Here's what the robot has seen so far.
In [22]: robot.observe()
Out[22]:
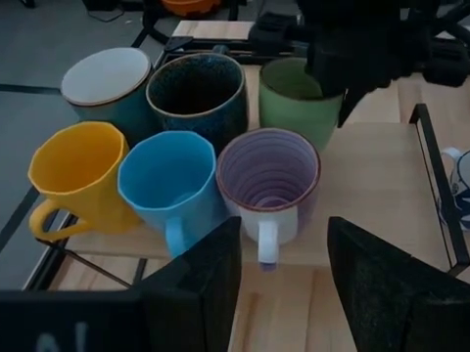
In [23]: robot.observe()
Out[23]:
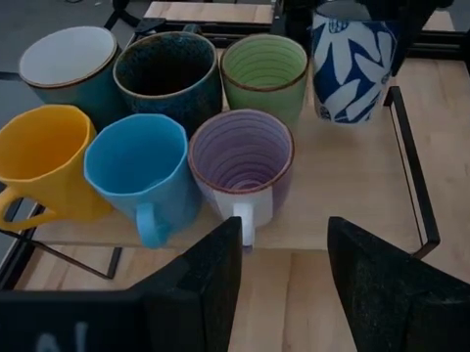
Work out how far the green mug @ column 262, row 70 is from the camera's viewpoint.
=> ~34.5 centimetres
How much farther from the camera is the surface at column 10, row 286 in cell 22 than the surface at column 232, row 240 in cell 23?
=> 135.8 centimetres
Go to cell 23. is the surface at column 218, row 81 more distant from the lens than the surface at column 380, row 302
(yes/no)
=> yes
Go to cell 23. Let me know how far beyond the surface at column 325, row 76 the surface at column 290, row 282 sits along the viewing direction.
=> ~12.4 centimetres
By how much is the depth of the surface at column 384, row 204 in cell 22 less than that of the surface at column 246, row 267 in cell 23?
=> 11.6 centimetres
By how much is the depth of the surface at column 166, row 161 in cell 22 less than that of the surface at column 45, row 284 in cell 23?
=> 15.4 centimetres
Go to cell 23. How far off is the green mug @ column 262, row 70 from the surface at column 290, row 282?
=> ~27.9 centimetres
